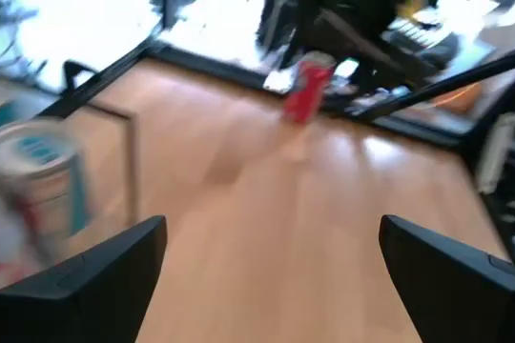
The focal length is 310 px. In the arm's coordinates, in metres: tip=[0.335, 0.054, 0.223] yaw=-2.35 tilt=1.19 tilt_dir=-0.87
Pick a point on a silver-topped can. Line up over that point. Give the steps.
Silver-topped can: at (26, 155)
Spot straight below the gripper: below the picture
Error right in the picture ≈ -0.130 m
Error up in the picture ≈ 0.076 m
Picture right, in the arm's axes = (cos(yaw), sin(yaw)) = (cos(-2.35), sin(-2.35)) = (-0.703, -0.711)
Picture up, in the arm's axes = (-sin(yaw), cos(yaw)) = (0.711, -0.703)
Move = error right × picture right + error up × picture up = -0.130 × (-0.703, -0.711) + 0.076 × (0.711, -0.703) = (0.145, 0.039) m
New position = tip + move = (0.335, 0.054) + (0.145, 0.039) = (0.480, 0.093) m
Distance to move = √(0.145² + 0.039²) = 0.150 m
Already lined up (within 0.02 m)? 0.150 ≥ 0.02, so no
